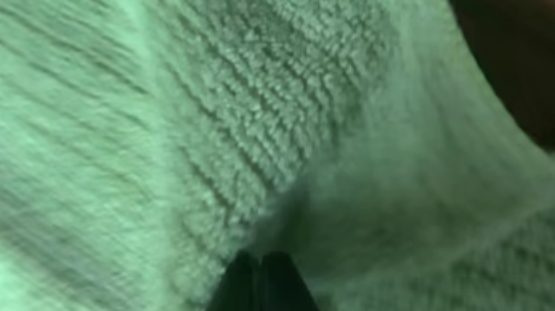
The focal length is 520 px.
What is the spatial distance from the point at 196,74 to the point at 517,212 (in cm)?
7.7

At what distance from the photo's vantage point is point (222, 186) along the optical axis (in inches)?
5.10

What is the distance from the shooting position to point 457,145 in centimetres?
11.0

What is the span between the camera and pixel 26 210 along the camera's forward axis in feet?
0.487

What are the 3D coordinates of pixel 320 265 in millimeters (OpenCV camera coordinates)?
(10, 25, 125)

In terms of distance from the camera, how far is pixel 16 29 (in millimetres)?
140

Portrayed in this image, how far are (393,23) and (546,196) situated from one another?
1.83 inches

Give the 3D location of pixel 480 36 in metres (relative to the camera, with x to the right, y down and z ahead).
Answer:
(0.043, -0.025, 0.109)

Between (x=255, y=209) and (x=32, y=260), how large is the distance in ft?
0.233

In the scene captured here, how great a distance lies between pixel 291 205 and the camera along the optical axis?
125mm

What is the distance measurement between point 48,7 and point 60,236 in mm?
64

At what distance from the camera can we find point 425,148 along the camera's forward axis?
113 mm

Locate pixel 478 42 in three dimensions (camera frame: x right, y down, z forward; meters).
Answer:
(0.042, -0.024, 0.109)

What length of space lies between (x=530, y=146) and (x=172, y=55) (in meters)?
0.083

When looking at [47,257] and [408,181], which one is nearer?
[408,181]

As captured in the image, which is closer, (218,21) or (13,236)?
(218,21)

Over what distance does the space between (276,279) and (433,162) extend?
0.048 meters

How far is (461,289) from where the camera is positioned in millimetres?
118

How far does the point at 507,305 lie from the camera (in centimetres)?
11.7

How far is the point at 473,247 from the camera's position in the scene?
0.114 m

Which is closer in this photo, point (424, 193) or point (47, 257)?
point (424, 193)
